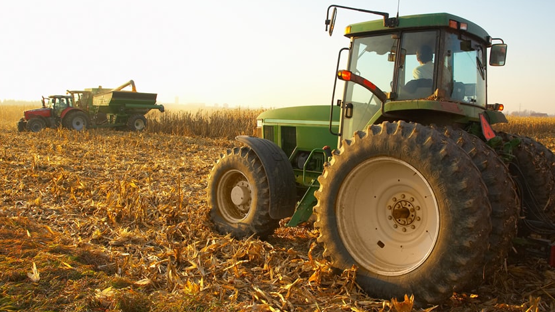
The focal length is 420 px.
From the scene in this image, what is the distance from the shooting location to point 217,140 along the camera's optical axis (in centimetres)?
1682

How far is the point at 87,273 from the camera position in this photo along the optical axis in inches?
132

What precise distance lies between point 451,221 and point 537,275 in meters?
1.45

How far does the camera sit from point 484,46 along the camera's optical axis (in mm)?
4435

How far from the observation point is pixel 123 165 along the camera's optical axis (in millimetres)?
9568

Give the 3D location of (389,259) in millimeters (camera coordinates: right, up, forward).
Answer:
(909, -838, 3434)

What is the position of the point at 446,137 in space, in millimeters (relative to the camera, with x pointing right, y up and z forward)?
(1227, 135, 3053)

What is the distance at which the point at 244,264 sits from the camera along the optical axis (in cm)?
410

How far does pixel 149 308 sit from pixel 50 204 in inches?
159

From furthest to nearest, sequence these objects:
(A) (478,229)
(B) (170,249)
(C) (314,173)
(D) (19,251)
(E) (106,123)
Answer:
(E) (106,123) > (C) (314,173) > (B) (170,249) > (D) (19,251) > (A) (478,229)

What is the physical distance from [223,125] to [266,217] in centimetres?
1472

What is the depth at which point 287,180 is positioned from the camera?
4.76 m

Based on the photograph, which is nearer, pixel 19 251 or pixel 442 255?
pixel 442 255

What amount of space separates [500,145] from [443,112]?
874 mm

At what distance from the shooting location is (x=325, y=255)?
3610 millimetres

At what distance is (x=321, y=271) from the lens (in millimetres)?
3594

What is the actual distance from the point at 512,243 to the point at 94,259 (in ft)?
11.6

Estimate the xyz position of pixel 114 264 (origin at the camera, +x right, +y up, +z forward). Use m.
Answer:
(-1.44, -0.96, 3.76)

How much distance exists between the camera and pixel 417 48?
387 cm

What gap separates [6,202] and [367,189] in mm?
5341

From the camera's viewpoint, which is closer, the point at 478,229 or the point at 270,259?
the point at 478,229

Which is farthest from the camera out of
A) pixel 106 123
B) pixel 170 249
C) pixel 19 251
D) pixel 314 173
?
pixel 106 123
